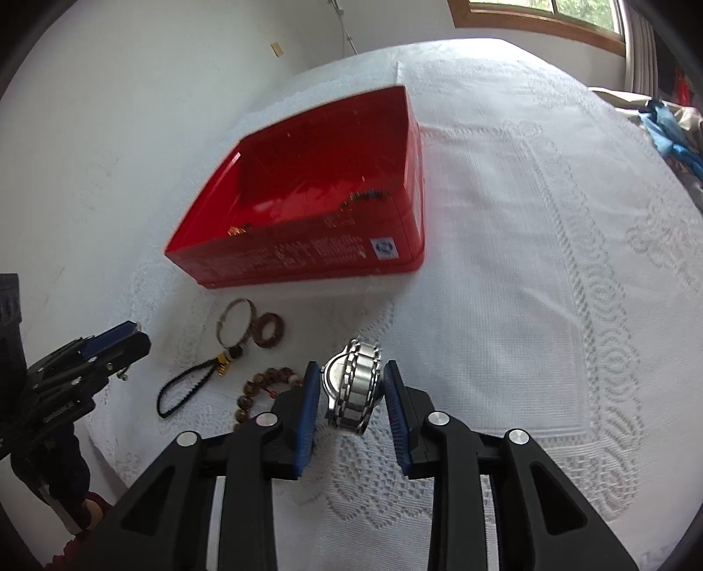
Camera-to-point (223, 95) range? Give it in cm.
Answer: Around 68.3 cm.
I'm wondering how far the silver metal watch at (353, 388) is from point (145, 391). Give it in cm. Don't guess: give "null" if it isn't shown.
Answer: Around 29.7 cm.
Point (151, 263) or point (284, 526), farther from camera?
Answer: Point (151, 263).
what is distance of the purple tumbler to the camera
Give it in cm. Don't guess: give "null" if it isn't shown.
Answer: null
